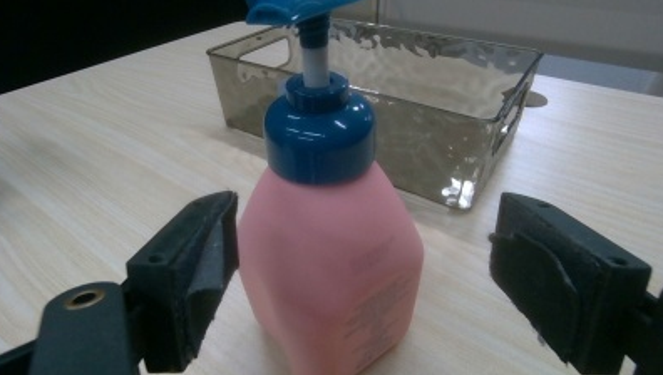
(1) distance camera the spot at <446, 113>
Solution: 8.9 in
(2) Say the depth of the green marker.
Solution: not found
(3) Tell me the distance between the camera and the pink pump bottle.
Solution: 4.8 in
